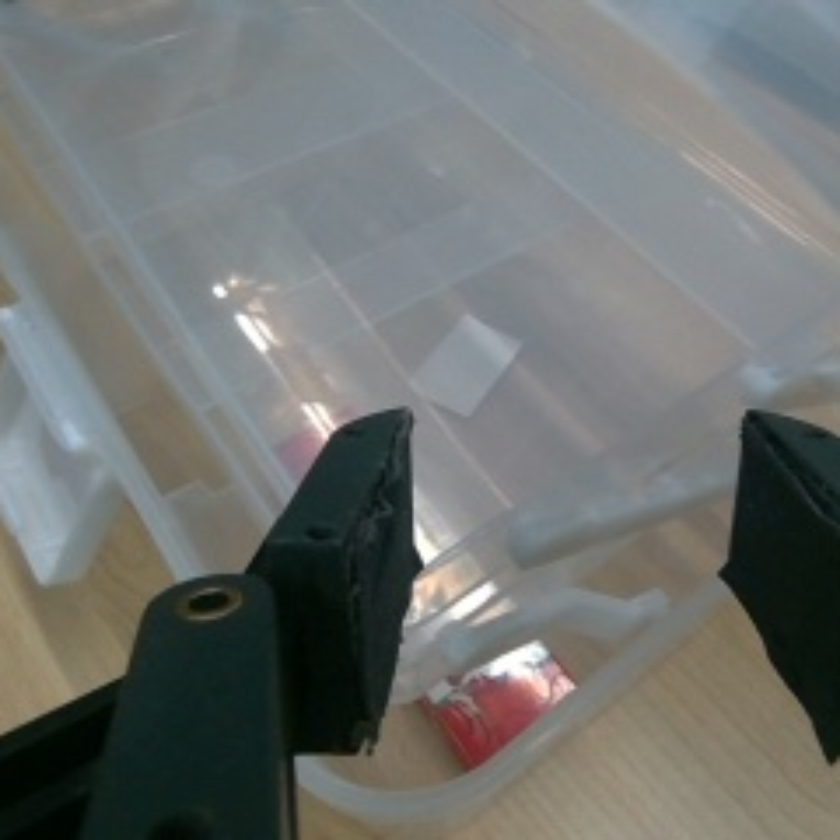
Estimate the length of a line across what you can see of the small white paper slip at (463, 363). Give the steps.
Real size ≈ 2.7 cm
Opposite edges: (439, 346), (492, 385)
Size in pixels = √((492 - 439)² + (385 - 346)²) = 66 px
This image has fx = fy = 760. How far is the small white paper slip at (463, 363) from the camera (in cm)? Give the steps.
Depth = focal length · real size / size in pixels = 760 · 2.7 / 66 = 31.1 cm
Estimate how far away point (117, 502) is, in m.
0.212
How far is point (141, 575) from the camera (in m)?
0.278
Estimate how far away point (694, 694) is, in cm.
26.8
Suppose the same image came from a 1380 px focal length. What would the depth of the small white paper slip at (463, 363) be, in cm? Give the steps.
Depth = focal length · real size / size in pixels = 1380 · 2.7 / 66 = 56.5 cm
